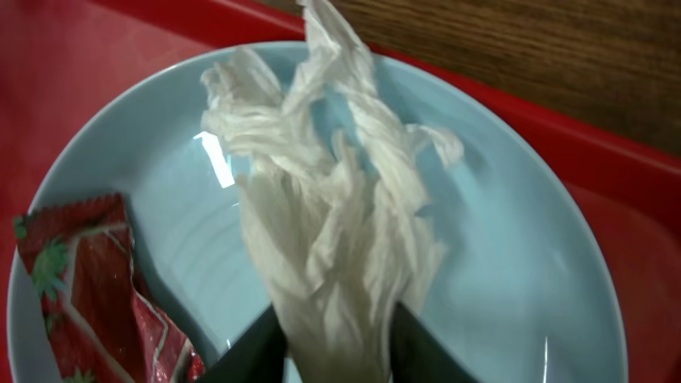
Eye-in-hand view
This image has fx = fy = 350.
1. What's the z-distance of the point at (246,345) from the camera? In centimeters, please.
6.7 centimeters
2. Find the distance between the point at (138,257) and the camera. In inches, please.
4.9 inches
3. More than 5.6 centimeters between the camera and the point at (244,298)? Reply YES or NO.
YES
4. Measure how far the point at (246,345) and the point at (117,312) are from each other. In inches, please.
2.9 inches
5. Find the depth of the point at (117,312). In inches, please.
4.5 inches
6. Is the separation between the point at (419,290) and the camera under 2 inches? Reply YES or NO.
NO
